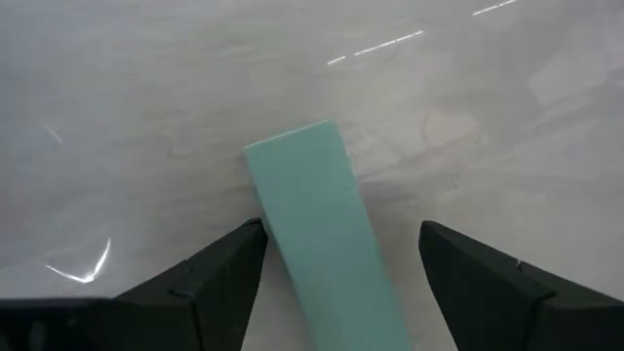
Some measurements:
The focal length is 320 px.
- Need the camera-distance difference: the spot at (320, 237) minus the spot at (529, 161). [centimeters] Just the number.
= -2.1
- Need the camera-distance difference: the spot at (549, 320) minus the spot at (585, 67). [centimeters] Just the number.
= -6.2
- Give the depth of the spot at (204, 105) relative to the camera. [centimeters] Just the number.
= 10.3
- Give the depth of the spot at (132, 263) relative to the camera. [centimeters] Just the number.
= 10.5
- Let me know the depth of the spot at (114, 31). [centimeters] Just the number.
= 9.8
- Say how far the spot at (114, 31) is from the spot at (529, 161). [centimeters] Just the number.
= 15.1
